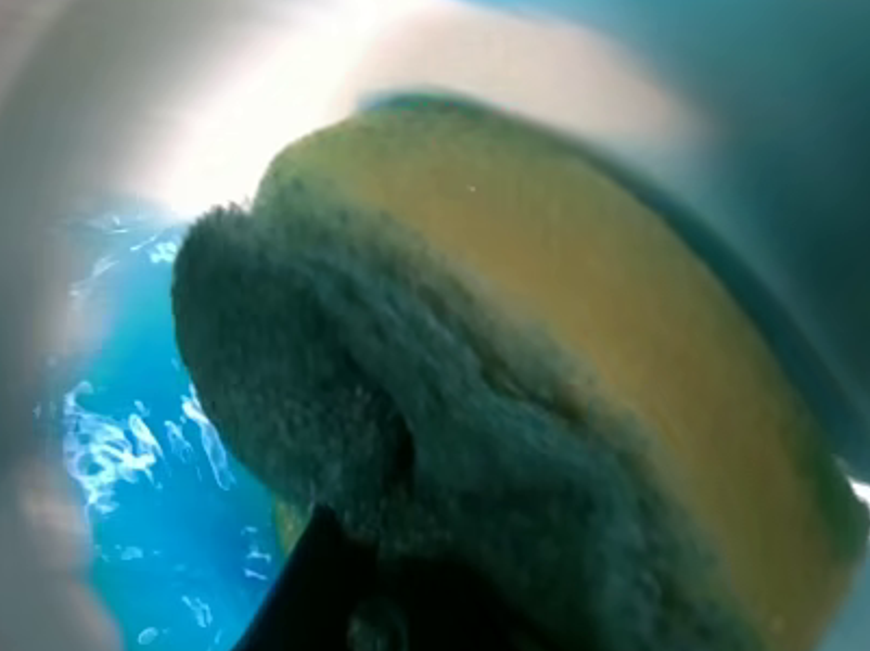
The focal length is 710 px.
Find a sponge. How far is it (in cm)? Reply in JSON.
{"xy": [489, 374], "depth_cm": 7.5}
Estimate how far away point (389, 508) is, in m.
0.084
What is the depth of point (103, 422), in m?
0.100
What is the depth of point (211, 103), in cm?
8.3
